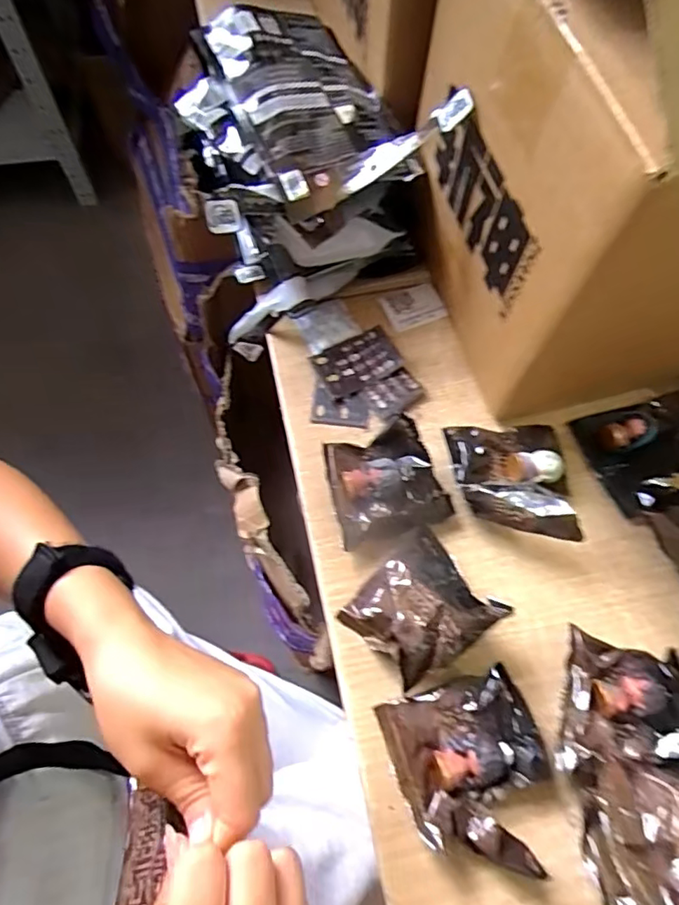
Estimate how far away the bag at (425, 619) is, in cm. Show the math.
Endpoints: (403, 692), (501, 602)
Actual size ≈ 8.6 cm
Size in pixels = √((501 − 403)² + (692 − 602)²) = 133 px
Focal length ≈ 550 px
Distance = focal length × actual size / size in pixels = 550 × 8.6 / 133 = 35.6 cm
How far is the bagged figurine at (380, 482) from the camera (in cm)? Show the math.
Endpoints: (340, 532), (450, 496)
Actual size ≈ 8.3 cm
Size in pixels = √((450 − 340)² + (532 − 496)²) = 116 px
Distance = focal length × actual size / size in pixels = 550 × 8.3 / 116 = 39.4 cm
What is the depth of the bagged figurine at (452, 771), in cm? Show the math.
Endpoints: (465, 676), (538, 879)
Actual size ≈ 12.6 cm
Size in pixels = √((538 − 465)² + (879 − 676)²) = 216 px
Distance = focal length × actual size / size in pixels = 550 × 12.6 / 216 = 32.1 cm
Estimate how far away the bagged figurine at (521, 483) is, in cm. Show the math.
Endpoints: (443, 429), (582, 540)
Actual size ≈ 12.6 cm
Size in pixels = √((582 − 443)² + (540 − 429)²) = 178 px
Distance = focal length × actual size / size in pixels = 550 × 12.6 / 178 = 38.9 cm
